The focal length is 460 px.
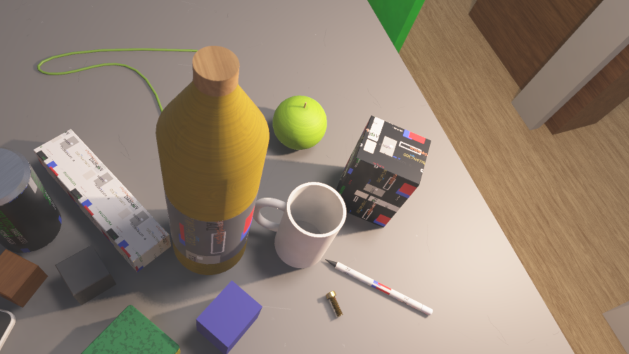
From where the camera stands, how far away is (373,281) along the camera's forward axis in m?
0.574

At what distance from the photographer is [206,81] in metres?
0.297

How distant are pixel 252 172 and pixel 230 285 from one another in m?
0.177

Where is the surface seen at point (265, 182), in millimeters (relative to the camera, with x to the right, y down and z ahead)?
(-65, 8, 621)

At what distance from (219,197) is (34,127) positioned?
1.190 ft

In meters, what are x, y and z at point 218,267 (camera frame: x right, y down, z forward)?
(-0.109, 0.103, 0.528)

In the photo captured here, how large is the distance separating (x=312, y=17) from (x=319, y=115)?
26.4cm

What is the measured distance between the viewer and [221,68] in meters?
0.300

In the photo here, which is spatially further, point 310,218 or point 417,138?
point 310,218

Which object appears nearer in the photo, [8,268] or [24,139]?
[8,268]

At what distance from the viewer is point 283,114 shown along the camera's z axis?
60.8 cm

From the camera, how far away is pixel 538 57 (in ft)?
6.818

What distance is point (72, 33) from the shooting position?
67.6 cm

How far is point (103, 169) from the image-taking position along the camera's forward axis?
0.542 meters

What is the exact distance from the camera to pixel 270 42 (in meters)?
0.747

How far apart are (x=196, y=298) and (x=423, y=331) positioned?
0.273m

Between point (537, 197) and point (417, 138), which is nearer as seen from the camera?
point (417, 138)
